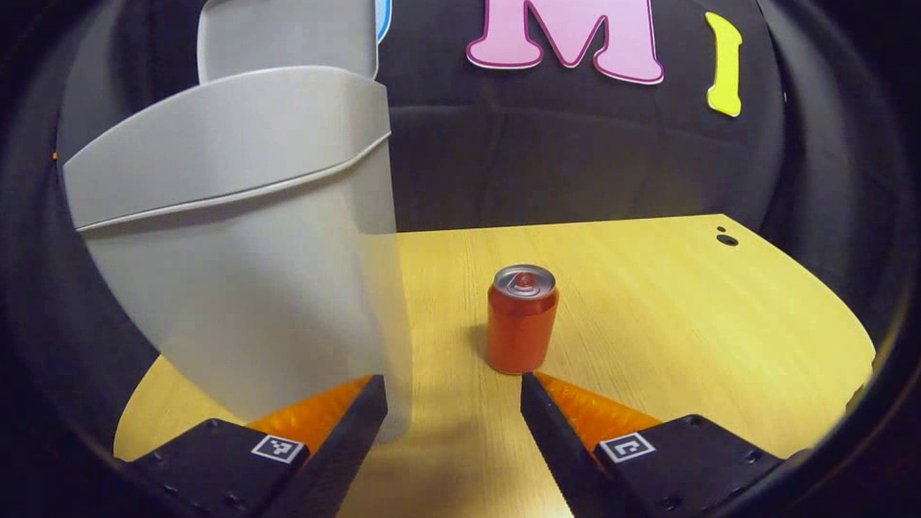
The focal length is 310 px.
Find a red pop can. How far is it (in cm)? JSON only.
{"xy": [521, 320], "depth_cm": 24.6}
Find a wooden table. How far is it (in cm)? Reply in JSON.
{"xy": [686, 316], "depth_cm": 32.8}
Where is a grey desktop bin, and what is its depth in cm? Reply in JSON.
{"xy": [245, 268], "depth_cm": 10.6}
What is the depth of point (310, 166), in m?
0.106
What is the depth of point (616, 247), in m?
0.510
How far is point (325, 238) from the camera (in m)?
0.125
